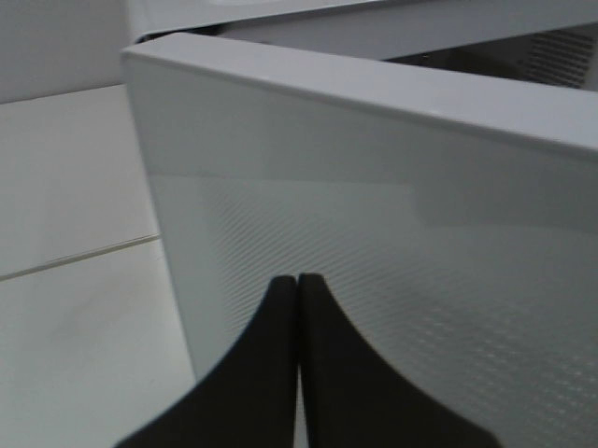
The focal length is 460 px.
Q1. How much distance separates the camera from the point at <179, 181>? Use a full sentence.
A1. Seen from the camera, the point at <179, 181> lies at a depth of 20.8cm.

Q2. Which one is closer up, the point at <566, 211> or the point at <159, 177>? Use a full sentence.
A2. Looking at the point at <566, 211> and the point at <159, 177>, the camera sits closer to the point at <566, 211>.

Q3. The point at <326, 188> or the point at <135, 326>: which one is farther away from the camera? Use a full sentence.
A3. Comparing the point at <326, 188> with the point at <135, 326>, the object at greater depth is the point at <135, 326>.

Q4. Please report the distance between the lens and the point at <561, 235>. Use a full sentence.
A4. The point at <561, 235> lies at roughly 10.6cm from the camera.

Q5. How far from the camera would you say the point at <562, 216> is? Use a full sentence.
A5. The distance from the camera to the point at <562, 216> is 10.4cm.

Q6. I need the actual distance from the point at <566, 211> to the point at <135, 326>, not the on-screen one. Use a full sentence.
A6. Taking depth into account, the point at <566, 211> and the point at <135, 326> are 38.5cm apart.

